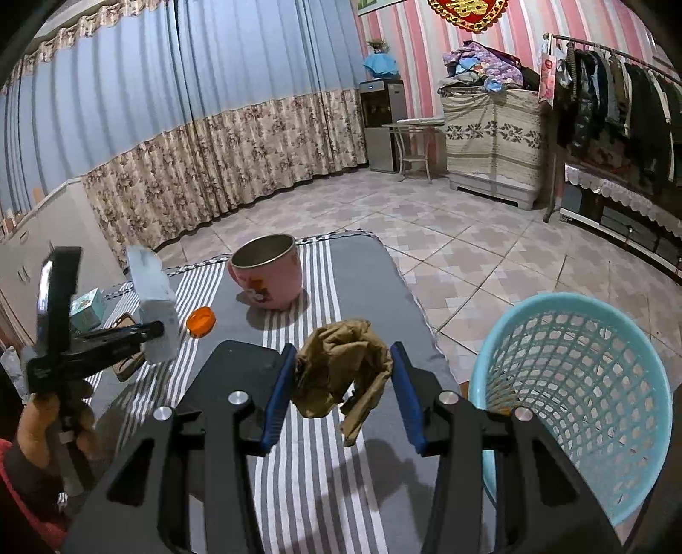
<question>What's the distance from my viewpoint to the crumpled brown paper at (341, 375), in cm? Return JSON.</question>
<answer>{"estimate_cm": 11.4}</answer>
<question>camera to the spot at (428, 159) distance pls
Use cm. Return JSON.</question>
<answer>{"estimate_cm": 223.1}</answer>
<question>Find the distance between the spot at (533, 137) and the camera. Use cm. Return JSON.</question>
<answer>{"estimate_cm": 119.2}</answer>
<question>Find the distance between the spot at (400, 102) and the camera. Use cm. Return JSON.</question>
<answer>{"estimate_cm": 220.1}</answer>
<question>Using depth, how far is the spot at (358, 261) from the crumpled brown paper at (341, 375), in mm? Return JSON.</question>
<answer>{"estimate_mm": 258}</answer>
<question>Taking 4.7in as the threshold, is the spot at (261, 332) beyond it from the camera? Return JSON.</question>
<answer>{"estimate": true}</answer>
